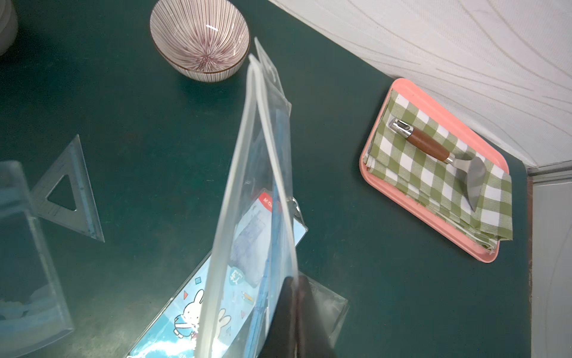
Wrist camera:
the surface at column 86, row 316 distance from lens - 21 cm
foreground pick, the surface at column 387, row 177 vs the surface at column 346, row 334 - the surface at column 346, row 334
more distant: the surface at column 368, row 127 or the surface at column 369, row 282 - the surface at column 368, row 127
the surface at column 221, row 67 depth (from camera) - 29 cm
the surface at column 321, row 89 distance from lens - 35 cm
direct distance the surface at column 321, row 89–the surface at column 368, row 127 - 11 cm
